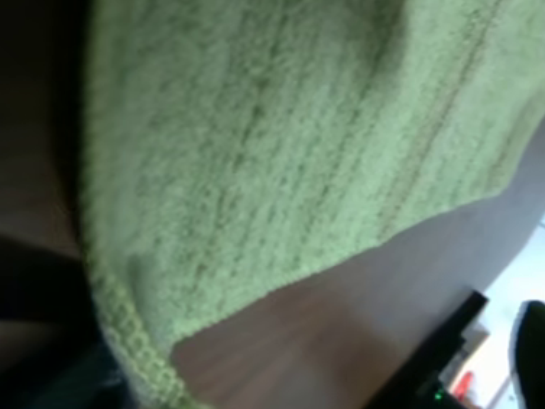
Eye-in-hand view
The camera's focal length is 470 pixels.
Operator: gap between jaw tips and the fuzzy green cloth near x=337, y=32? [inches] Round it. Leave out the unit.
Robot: 2
